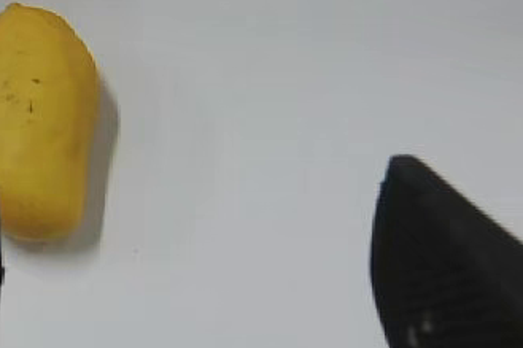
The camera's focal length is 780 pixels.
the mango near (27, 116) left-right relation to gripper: left
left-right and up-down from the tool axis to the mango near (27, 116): left: 7 centimetres, down: 9 centimetres
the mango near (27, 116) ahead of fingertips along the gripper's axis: 20 centimetres
